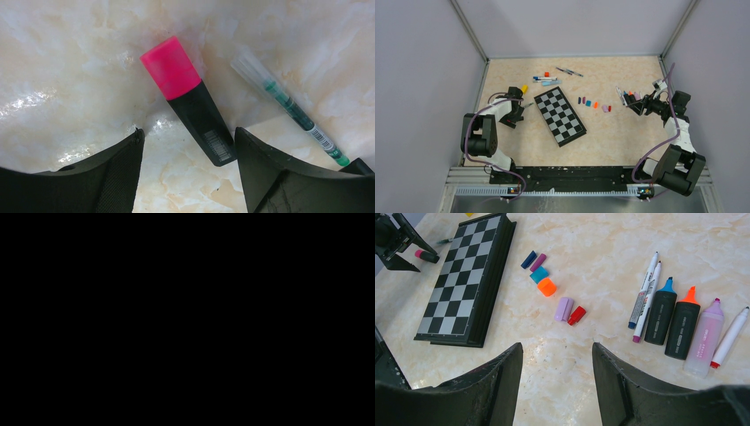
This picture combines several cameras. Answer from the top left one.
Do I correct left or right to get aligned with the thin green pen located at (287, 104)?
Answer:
right
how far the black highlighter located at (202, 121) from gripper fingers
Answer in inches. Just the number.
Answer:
0.8
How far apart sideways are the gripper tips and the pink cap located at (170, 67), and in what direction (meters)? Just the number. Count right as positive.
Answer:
-0.012
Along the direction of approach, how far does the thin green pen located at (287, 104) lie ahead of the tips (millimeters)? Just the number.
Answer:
9
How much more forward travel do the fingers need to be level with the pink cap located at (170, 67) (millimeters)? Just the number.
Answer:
10
